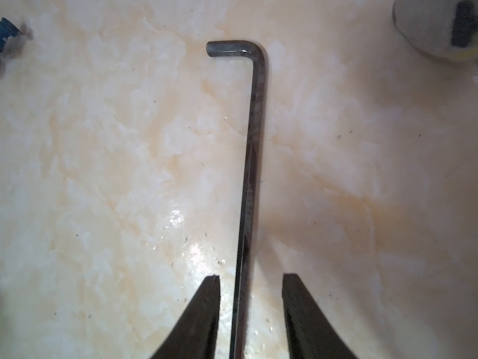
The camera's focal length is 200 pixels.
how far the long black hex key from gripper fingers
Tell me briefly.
approx 14.2 cm
